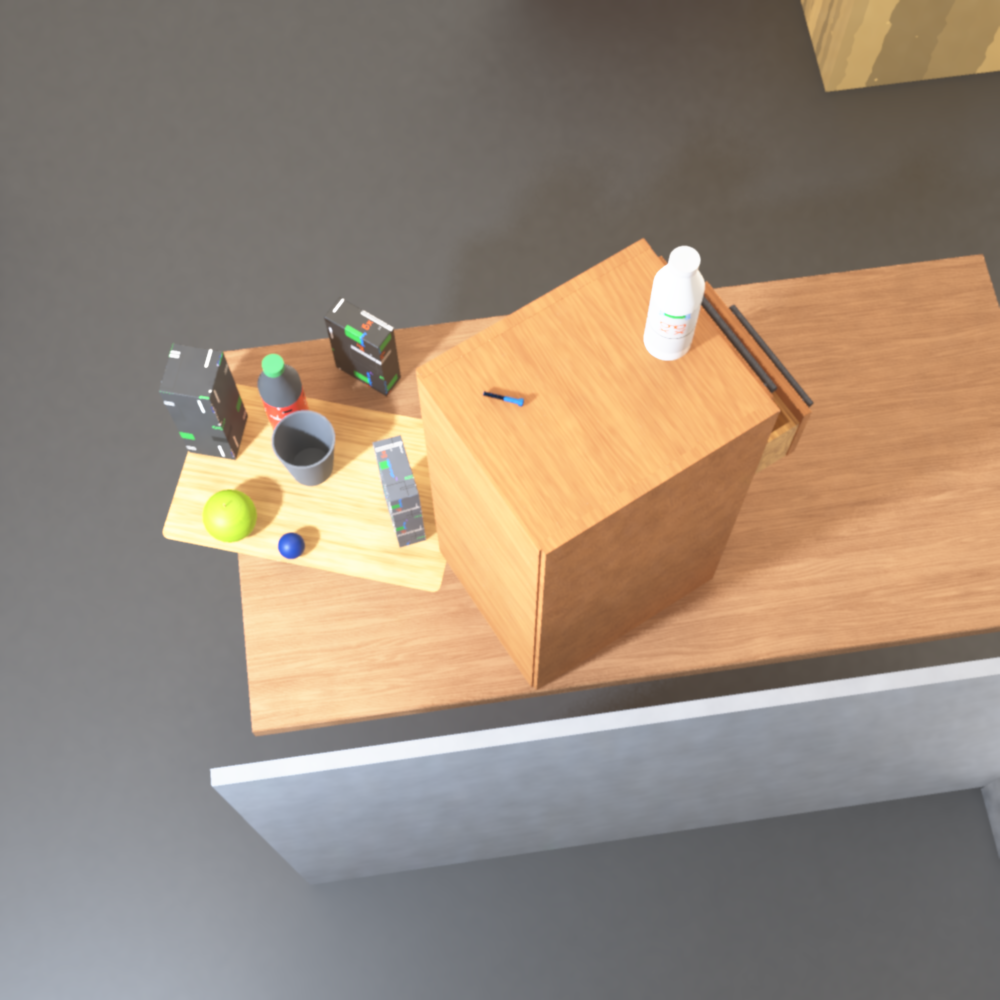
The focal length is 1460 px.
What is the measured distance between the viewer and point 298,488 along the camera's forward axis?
2.166 meters

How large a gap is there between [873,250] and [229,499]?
1.575 metres

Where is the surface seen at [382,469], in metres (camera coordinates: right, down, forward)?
(-0.159, -0.041, 1.979)

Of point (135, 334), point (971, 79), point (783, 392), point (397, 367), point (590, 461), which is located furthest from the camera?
point (971, 79)

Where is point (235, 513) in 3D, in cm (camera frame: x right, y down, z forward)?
(-37.6, 1.9, 207.8)

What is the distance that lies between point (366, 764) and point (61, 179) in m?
1.862

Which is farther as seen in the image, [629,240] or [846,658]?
[629,240]

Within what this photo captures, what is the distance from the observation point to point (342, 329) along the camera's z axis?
6.865ft

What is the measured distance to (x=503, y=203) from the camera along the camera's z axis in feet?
10.064

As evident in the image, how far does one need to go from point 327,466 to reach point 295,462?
0.275 feet

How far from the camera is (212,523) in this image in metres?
2.080

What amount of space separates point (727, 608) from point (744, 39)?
1.640 meters

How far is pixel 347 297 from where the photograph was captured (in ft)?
9.797

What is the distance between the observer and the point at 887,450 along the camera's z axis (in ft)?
7.163

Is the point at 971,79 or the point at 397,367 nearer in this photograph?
the point at 397,367

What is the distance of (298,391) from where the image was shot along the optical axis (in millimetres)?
2078

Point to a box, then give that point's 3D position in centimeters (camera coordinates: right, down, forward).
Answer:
(363, 346), at (-19.6, -22.1, 210.1)

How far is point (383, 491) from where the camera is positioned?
6.995ft
